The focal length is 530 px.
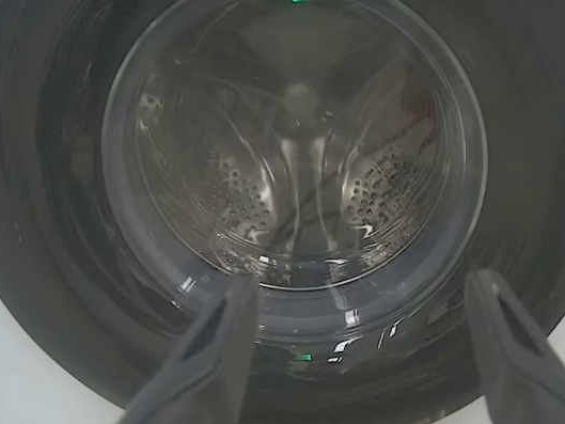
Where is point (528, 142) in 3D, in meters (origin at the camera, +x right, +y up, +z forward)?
(0.180, 0.050, 0.357)

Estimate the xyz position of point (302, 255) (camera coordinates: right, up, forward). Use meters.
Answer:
(0.021, -0.041, 0.479)

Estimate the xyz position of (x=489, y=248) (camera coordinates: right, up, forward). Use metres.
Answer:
(0.166, -0.030, 0.397)

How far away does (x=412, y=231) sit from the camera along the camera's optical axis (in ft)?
1.47

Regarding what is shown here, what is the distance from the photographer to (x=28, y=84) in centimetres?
36.4

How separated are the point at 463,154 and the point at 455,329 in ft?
0.48

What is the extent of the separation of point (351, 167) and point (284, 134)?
0.06 meters

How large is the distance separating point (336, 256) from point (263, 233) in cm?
7.0

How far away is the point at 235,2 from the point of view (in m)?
0.37

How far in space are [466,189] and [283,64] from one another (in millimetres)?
177

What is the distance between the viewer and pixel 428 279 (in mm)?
446

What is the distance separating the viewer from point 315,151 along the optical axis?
441mm

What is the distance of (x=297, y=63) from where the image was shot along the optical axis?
404 millimetres

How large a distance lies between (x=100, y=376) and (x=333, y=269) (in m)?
0.21

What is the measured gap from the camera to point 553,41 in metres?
0.32

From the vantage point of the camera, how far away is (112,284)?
1.406 feet

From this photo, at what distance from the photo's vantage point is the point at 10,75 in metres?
0.35

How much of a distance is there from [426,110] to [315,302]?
204 mm
